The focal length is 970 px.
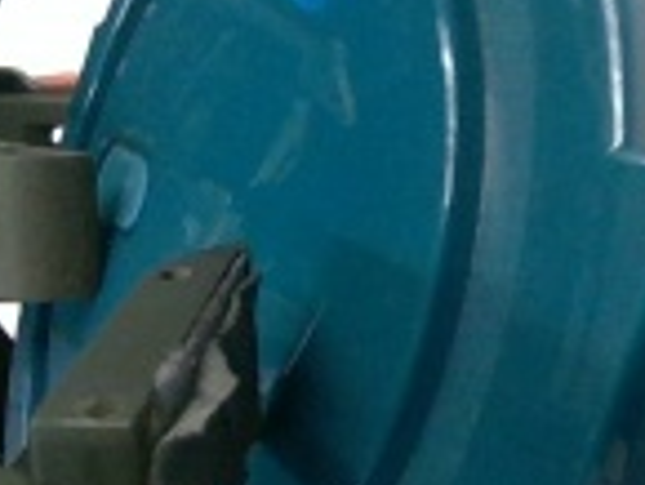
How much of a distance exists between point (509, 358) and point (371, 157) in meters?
0.028

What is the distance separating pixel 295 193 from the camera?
10.7 centimetres

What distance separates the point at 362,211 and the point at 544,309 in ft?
0.090

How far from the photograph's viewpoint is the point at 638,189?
0.064m

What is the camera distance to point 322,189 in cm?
10.2

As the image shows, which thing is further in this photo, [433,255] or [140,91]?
[140,91]

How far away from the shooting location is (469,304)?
80 millimetres

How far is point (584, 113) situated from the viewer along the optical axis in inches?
2.76

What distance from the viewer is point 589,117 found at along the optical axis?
70 millimetres

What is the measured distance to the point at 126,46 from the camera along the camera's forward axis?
17.9 cm

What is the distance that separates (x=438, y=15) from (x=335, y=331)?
3.2 cm

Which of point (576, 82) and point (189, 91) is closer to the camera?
point (576, 82)

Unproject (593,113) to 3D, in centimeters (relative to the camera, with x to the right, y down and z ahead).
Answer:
(2.0, -0.9, 6.9)

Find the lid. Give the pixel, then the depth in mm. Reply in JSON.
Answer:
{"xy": [393, 215], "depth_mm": 89}

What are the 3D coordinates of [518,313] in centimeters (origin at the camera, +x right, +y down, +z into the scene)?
(1.5, 0.6, 7.4)

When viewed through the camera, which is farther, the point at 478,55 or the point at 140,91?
the point at 140,91

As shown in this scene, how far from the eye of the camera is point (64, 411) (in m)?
0.071

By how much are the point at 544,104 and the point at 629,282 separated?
18mm
